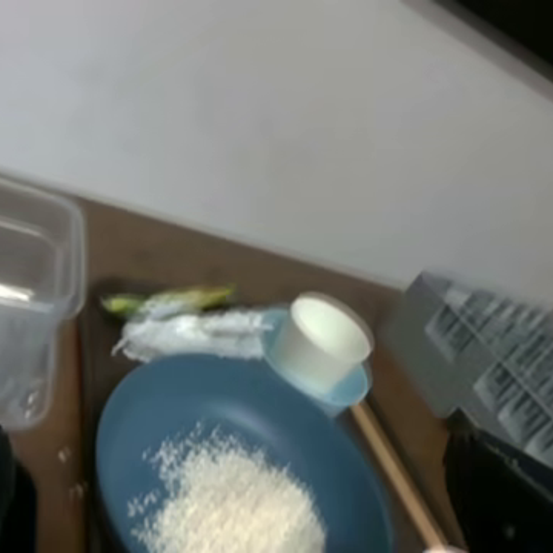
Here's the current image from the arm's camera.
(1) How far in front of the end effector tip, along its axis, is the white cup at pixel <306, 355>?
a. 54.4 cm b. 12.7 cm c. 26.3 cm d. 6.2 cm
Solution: c
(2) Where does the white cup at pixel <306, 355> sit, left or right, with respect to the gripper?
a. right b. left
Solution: a
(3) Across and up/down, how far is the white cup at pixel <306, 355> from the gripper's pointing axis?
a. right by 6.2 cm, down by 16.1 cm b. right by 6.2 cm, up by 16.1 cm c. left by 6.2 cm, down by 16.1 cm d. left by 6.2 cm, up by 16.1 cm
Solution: a
